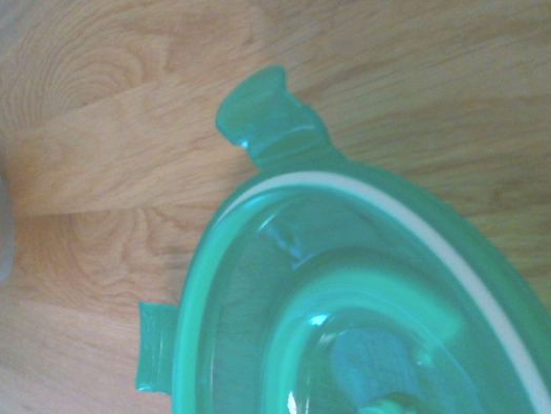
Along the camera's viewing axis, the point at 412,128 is 16 cm out.
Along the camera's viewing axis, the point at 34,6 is 34 cm out.
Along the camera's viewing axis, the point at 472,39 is 15 cm out.
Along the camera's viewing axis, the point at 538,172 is 14 cm out.
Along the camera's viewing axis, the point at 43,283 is 36 cm out.
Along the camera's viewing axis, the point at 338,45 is 18 cm out.
